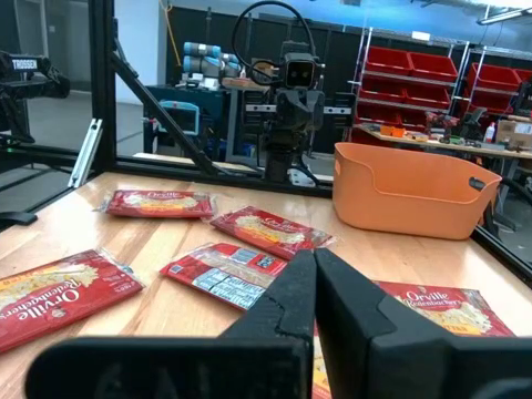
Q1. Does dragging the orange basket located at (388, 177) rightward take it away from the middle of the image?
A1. yes

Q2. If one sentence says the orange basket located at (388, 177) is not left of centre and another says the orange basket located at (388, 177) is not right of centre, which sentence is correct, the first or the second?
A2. the first

